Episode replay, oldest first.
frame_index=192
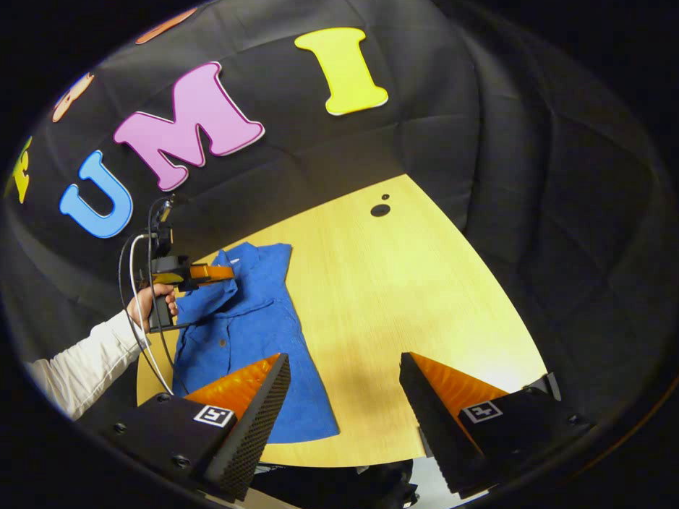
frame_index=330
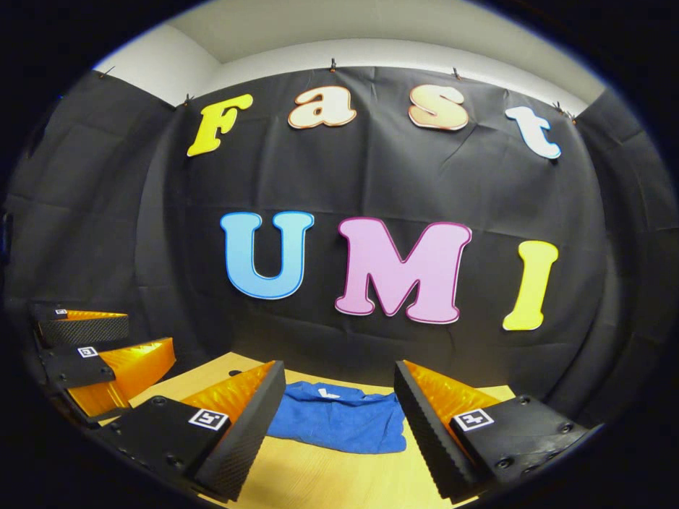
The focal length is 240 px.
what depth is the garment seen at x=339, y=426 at about 434 millimeters
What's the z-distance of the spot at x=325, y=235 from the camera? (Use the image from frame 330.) about 651 millimeters
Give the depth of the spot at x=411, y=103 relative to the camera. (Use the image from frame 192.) about 476 millimeters
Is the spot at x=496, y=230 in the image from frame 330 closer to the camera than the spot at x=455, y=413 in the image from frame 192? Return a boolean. false
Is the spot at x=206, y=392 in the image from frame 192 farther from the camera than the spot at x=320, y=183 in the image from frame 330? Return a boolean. false
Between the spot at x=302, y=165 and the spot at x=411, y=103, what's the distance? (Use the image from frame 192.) about 369 millimeters
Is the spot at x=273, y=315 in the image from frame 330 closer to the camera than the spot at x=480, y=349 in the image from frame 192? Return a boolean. false
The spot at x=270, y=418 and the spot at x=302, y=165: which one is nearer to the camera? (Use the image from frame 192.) the spot at x=270, y=418
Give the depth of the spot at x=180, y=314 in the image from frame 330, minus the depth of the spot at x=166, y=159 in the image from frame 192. 329 millimeters
